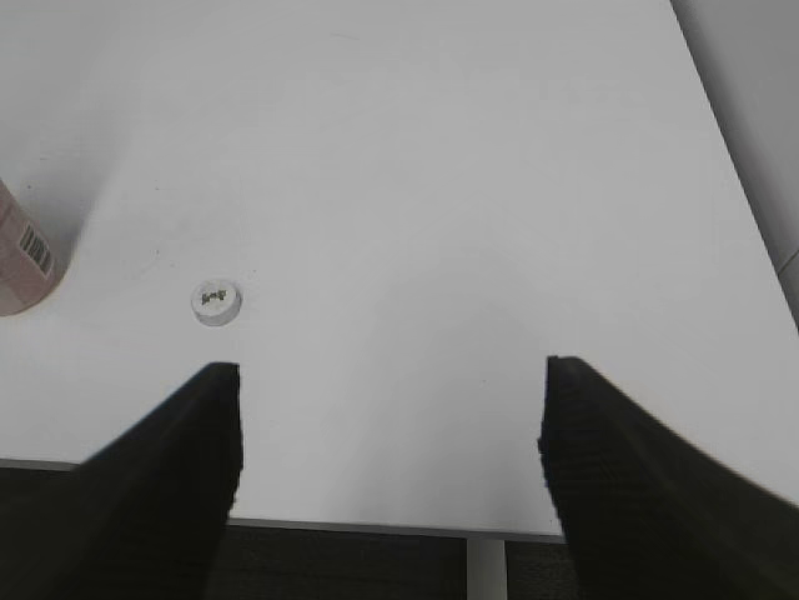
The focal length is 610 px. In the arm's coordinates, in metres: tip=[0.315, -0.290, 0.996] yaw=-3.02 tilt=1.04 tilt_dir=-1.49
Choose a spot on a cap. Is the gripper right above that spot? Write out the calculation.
Cap: at (216, 300)
Where the gripper would land: (358, 590)
Offset right in the picture: about -0.094 m
Offset up in the picture: about 0.167 m
Picture right, in the arm's axes = (cos(yaw), sin(yaw)) = (cos(-3.02), sin(-3.02)) = (-0.993, -0.121)
Picture up, in the arm's axes = (-sin(yaw), cos(yaw)) = (0.121, -0.993)
Move = offset right * picture right + offset up * picture up = -0.094 * (-0.993, -0.121) + 0.167 * (0.121, -0.993) = (0.114, -0.154) m
Target = tip + move = (0.315, -0.290) + (0.114, -0.154) = (0.429, -0.444) m
Length of the move = sqrt(0.114^2 + (-0.154)^2) = 0.192 m
Lined up (within 0.02 m)? 0.192 >= 0.02, so no
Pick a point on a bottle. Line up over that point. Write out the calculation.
Bottle: at (23, 256)
Where the gripper would land: (358, 590)
Offset right in the picture: about -0.207 m
Offset up in the picture: about 0.180 m
Picture right, in the arm's axes = (cos(yaw), sin(yaw)) = (cos(-3.02), sin(-3.02)) = (-0.993, -0.121)
Picture up, in the arm's axes = (-sin(yaw), cos(yaw)) = (0.121, -0.993)
Move = offset right * picture right + offset up * picture up = -0.207 * (-0.993, -0.121) + 0.180 * (0.121, -0.993) = (0.227, -0.154) m
Target = tip + move = (0.315, -0.290) + (0.227, -0.154) = (0.542, -0.444) m
Length of the move = sqrt(0.227^2 + (-0.154)^2) = 0.274 m
Lined up before the move (within 0.02 m)? 0.274 >= 0.02, so no
